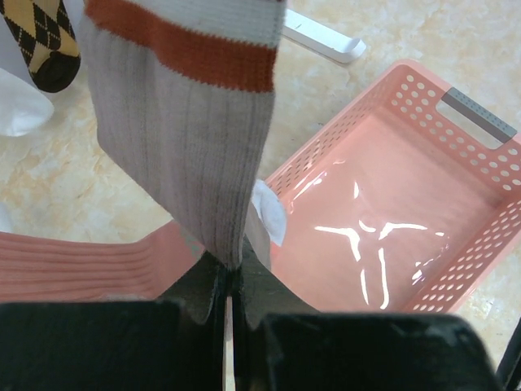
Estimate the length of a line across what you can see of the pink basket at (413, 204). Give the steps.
Real size ≈ 20.9 cm
Edge pixels: (321, 129), (482, 278)
Size in pixels = sqrt((482 - 321)^2 + (278 - 129)^2) = 219 px
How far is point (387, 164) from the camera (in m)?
0.446
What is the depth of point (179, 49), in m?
0.078
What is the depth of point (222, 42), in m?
0.071
